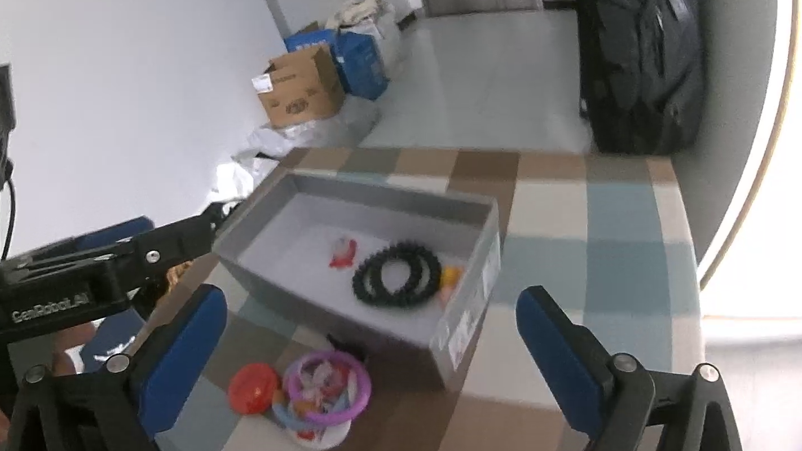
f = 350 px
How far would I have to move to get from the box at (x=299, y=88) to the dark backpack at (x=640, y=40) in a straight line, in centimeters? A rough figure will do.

approximately 105 cm

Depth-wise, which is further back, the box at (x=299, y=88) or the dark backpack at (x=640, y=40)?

the box

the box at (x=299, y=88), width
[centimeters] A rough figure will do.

approximately 29 cm

